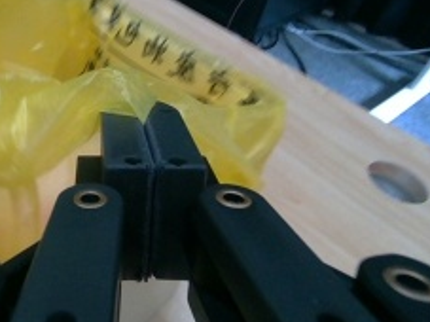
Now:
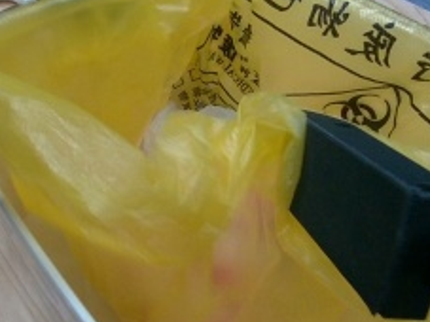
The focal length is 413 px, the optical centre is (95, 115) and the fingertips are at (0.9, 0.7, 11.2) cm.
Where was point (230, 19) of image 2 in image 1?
[94, 53]
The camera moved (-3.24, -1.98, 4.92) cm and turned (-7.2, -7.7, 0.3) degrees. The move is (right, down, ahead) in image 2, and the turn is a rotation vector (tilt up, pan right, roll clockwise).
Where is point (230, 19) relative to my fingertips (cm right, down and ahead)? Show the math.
Match in image 1: (94, 53)
Lens distortion: small
Without the rotation = (94, 53) rotated by (7.2, 7.7, -0.3) degrees = (150, -2)
Shift in x = 150 - 230 = -80 px
Pixels from centre = 150 - 95 = 55 px
Depth = (focal length * move right - pixels from centre * move ahead) / shift = (413 * (-3.24) - 55 * 4.92) / (-80) = (-1338.12 - 270.6) / (-80) = -1608.72 / (-80) = 20.1 cm
Right of the camera = (x - centre x) * depth / focal length = (230 - 95) * 20.1 / 413 = 6.6 cm
Down from the camera = (y - centre y) * depth / focal length = (19 - 115) * 20.1 / 413 = -4.7 cm
Offset = (right, down, depth) - fingertips = (6.6, -4.7, 20.1) - (0.9, 0.7, 11.2) = (5.7, -5.4, 8.9) cm
Is that point where the fingertips would close? no
